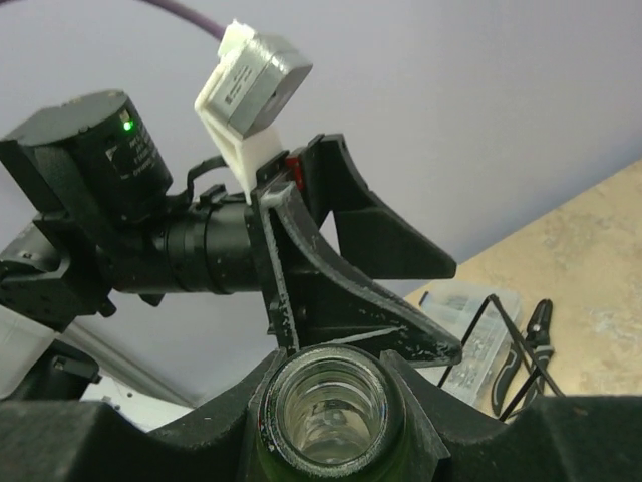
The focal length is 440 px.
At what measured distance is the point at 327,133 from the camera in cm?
61.6

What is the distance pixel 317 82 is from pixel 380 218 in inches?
14.08

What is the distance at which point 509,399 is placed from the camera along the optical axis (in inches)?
20.27

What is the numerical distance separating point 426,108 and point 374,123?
0.256 ft

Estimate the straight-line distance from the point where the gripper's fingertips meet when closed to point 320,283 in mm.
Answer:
59

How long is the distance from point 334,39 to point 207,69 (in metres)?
0.165

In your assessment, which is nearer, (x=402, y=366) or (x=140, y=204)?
(x=402, y=366)

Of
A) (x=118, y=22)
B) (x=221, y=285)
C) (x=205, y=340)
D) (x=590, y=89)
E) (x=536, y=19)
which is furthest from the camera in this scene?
(x=205, y=340)

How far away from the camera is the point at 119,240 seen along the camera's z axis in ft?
0.788

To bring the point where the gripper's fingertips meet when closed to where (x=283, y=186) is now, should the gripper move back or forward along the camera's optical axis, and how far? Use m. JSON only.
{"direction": "forward", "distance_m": 0.045}

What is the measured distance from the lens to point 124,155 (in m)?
0.222

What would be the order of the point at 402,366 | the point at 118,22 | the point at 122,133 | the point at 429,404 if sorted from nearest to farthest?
the point at 429,404, the point at 402,366, the point at 122,133, the point at 118,22

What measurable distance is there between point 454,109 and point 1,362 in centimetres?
59.6

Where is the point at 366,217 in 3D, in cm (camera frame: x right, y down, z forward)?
(3.0, -1.5, 28.7)

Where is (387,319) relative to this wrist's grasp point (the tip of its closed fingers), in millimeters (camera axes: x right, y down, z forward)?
(28, 0, 62)

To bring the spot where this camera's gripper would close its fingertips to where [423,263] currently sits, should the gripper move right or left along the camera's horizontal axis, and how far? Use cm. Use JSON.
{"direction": "right", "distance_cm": 6.5}

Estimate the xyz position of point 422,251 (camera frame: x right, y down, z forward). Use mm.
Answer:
(68, 7, 288)

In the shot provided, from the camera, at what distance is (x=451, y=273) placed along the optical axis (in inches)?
11.38

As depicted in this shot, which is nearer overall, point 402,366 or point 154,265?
point 402,366

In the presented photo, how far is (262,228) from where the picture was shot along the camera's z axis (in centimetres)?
18.7

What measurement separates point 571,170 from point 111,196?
715 mm

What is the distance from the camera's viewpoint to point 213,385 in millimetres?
857

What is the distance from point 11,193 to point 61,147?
1.629 ft

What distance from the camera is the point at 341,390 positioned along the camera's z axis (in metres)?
0.092

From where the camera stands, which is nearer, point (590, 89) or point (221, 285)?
point (221, 285)

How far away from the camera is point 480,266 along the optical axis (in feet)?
2.292

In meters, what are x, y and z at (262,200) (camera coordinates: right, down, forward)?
(-0.024, -0.017, 0.181)
